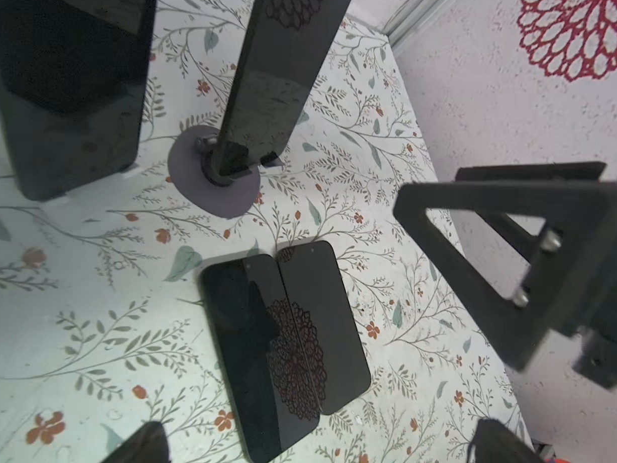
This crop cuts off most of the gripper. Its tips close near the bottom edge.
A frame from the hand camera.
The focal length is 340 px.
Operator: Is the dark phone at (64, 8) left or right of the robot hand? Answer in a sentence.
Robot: In this image, the dark phone at (64, 8) sits on the gripper's left.
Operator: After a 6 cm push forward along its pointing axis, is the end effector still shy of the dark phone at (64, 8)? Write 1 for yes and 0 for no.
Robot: 1
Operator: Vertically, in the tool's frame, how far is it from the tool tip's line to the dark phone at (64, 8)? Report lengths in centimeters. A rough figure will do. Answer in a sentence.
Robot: In the gripper frame, the vertical correction needed to align with the dark phone at (64, 8) is 11 cm up.
